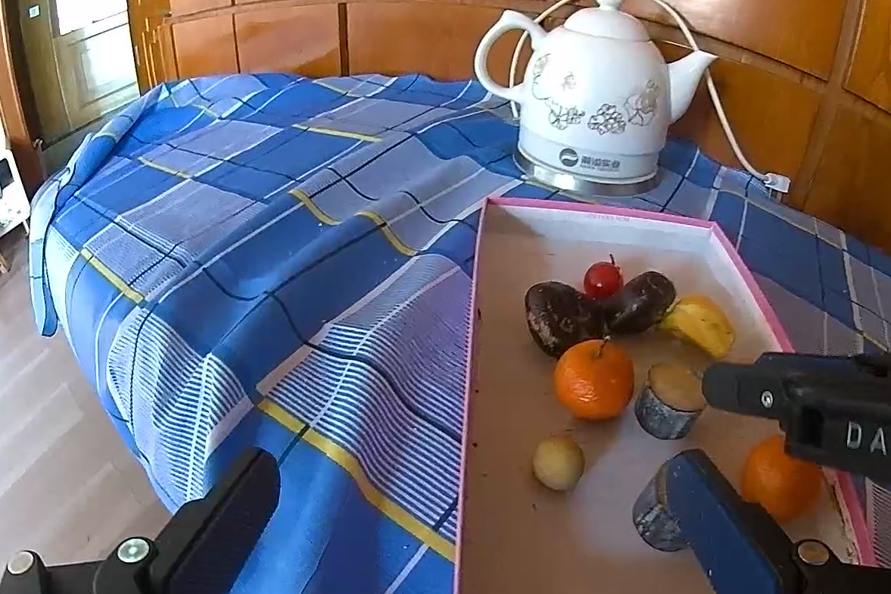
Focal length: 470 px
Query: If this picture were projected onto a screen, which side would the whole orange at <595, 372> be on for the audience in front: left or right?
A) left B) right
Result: B
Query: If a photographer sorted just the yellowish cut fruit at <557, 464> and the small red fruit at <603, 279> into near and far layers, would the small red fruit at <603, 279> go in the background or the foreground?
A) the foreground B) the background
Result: B
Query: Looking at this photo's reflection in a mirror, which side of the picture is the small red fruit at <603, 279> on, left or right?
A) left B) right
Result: A
